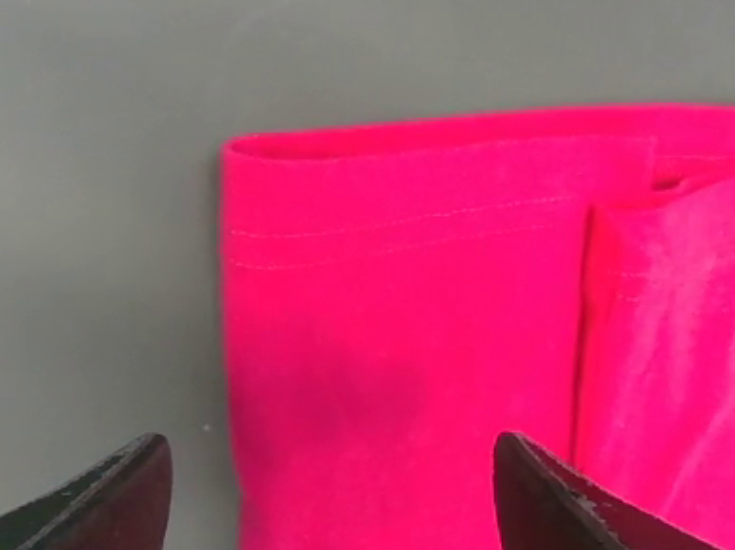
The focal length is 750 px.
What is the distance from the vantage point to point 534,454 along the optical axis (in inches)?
5.06

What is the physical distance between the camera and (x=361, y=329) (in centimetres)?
17.7

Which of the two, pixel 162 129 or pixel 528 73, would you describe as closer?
pixel 162 129

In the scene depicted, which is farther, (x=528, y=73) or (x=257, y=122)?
(x=528, y=73)

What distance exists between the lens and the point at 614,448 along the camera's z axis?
0.207 meters

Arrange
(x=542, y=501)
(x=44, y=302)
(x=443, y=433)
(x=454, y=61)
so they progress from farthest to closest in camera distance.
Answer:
(x=443, y=433)
(x=454, y=61)
(x=44, y=302)
(x=542, y=501)

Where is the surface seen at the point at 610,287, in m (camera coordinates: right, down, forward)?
(0.062, 0.003, 0.191)

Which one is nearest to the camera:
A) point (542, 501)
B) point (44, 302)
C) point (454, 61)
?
point (542, 501)

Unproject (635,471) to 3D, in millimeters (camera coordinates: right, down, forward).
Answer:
(77, 56, 210)

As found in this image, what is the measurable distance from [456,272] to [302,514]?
0.072 meters

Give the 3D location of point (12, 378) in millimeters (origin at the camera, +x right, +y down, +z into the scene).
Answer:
(-75, 22, 153)

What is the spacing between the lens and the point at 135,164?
0.152 m

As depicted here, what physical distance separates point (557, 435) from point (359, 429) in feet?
0.191

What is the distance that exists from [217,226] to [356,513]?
8.3cm

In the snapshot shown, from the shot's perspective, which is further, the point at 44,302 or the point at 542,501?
the point at 44,302

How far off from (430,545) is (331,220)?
0.097 metres

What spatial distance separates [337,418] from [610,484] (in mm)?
85

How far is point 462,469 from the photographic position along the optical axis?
19.9 centimetres

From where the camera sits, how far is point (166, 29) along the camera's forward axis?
14.9 centimetres

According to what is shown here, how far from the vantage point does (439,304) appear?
18.3 centimetres

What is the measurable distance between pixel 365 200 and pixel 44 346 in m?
0.076

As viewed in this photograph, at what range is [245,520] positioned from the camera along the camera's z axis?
0.179 meters

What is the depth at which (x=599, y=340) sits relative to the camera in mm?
195
